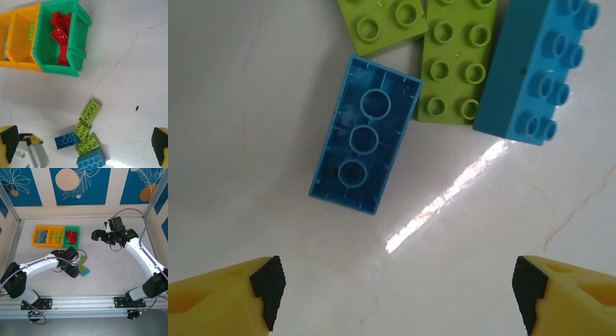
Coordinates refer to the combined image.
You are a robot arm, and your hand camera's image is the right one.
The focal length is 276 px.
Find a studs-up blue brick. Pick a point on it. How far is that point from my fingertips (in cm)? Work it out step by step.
Where the fingertips would meet: pixel (396, 270), depth ≈ 9.4 cm
Studs-up blue brick: pixel (535, 70), depth ≈ 11.1 cm
Ahead = object depth − fingertip depth = 11.1 − 9.4 = 1.7 cm
Right of the fingertips ≈ 5.7 cm
Down from the fingertips ≈ -7.4 cm
Straight-line distance = √(ahead² + right² + down²) = √(1.7² + 5.7² + (-7.4)²) = 9.5 cm
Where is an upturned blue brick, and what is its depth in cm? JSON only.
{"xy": [365, 134], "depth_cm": 12.1}
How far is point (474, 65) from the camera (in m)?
0.122
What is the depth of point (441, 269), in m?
0.165
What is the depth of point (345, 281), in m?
0.162
